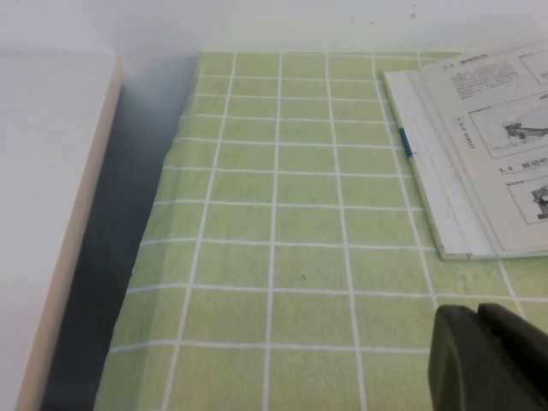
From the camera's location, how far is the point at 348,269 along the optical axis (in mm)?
344

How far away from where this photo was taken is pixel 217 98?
1.680 feet

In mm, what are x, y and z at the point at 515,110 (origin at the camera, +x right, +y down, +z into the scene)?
(210, -87, 447)

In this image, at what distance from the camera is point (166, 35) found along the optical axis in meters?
0.56

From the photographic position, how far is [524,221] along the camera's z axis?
367 millimetres

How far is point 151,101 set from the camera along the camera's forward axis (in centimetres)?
61.8

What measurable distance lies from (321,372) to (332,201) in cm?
14.8

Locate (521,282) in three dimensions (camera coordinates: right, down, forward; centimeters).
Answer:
(16.2, 4.6, 33.7)

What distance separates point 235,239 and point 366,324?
4.34 inches

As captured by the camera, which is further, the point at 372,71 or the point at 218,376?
the point at 372,71

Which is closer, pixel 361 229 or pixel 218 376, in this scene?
pixel 218 376

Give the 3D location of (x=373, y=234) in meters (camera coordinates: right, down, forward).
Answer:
(0.074, 0.016, 0.370)

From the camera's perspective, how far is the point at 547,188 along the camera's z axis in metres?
0.38

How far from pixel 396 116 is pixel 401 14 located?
135 mm

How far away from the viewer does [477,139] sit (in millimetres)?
441

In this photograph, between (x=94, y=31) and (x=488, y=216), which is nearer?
(x=488, y=216)

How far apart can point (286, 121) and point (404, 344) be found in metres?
0.25

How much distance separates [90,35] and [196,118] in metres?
0.18

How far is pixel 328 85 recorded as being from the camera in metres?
0.54

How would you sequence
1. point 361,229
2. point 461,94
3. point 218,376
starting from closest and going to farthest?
point 218,376 < point 361,229 < point 461,94

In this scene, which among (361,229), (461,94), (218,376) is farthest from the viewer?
(461,94)

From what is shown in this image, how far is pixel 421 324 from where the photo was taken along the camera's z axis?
0.31 meters

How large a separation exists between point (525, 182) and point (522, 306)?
0.11 m
